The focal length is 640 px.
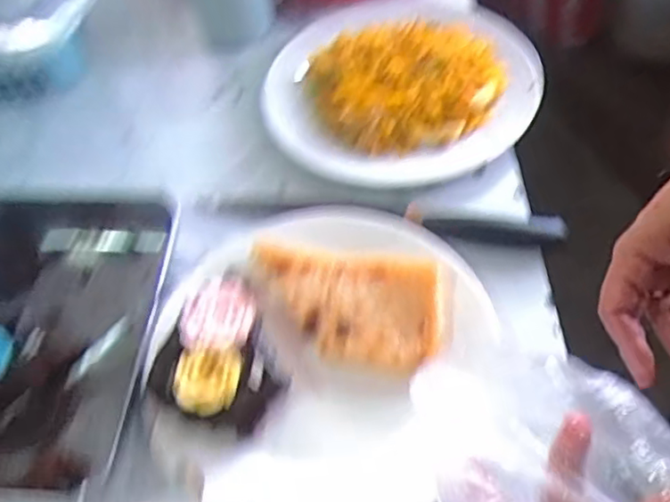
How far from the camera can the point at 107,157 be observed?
2.235 ft

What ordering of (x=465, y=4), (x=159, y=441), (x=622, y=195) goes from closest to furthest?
(x=159, y=441)
(x=465, y=4)
(x=622, y=195)

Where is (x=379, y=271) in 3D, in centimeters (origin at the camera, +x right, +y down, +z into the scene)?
(3.4, 1.6, 48.7)

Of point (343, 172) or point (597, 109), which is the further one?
point (597, 109)

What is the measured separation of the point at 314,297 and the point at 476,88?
26.2 centimetres

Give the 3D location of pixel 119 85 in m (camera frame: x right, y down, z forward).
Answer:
(-0.222, -0.171, 0.661)

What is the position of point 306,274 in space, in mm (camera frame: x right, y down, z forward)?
(-22, 18, 490)

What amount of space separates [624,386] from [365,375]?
0.640 feet

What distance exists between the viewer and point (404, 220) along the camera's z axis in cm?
52.3

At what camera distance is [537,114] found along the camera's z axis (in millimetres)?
594

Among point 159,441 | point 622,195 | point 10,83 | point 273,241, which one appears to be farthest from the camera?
point 622,195

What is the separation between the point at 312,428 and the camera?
0.435m

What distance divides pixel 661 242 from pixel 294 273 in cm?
25.4

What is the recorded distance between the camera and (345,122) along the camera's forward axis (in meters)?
0.580

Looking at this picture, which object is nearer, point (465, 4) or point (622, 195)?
point (465, 4)

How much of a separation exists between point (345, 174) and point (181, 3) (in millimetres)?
320

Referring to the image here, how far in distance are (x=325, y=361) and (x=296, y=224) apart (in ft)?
0.412

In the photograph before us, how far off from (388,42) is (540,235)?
25.3cm

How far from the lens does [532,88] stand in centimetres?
60.5

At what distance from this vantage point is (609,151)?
165.5 centimetres

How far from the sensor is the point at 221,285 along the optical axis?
1.501 feet

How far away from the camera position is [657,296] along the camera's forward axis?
1.355ft

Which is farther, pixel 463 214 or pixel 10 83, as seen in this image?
pixel 10 83
